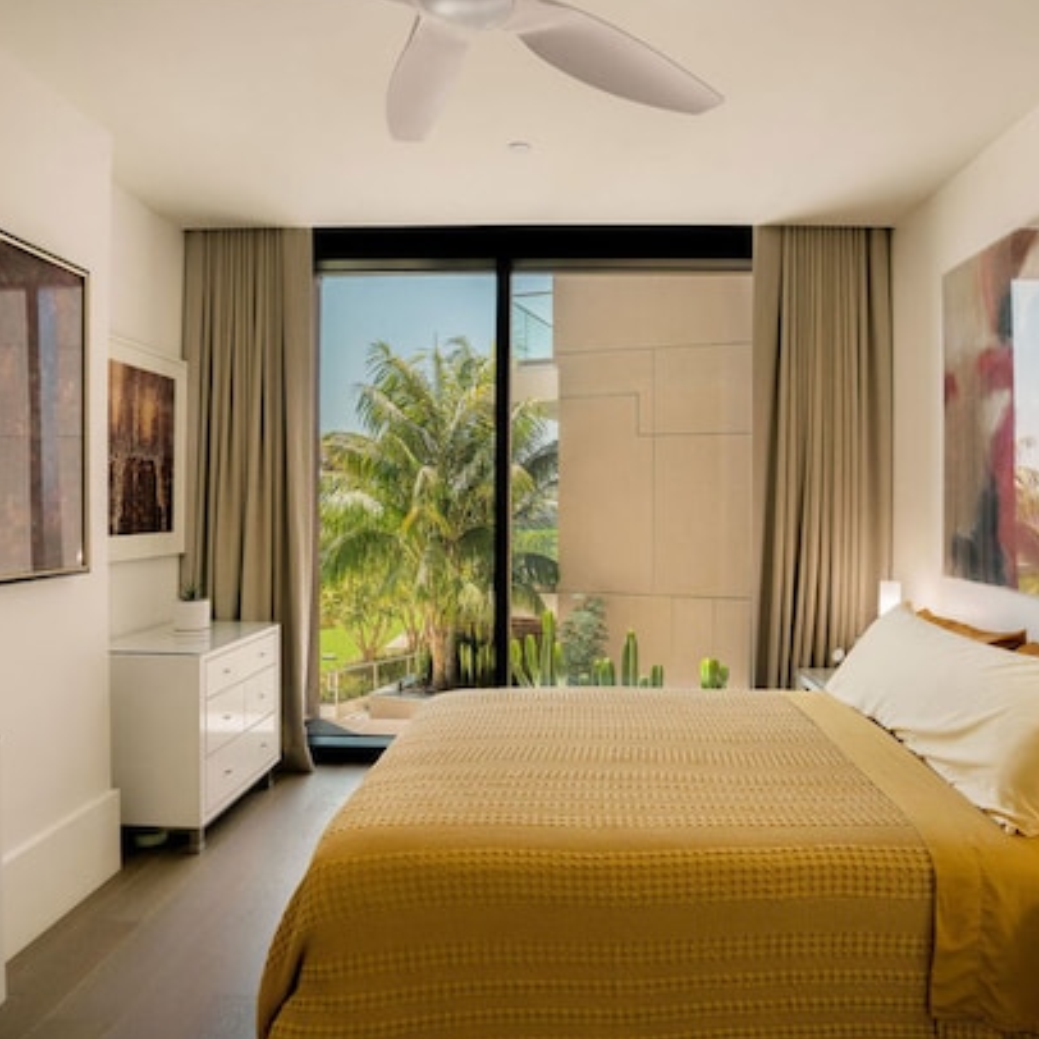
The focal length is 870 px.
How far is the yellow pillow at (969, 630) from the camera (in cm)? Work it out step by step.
Endpoints: (918, 616), (1027, 639)
Actual span ≈ 35.4 cm
Span in pixels = √((1027 − 918)² + (639 − 616)²) = 111 px
Distance from the camera = focal length × actual span / span in pixels = 870 × 35.4 / 111 = 277.5 cm
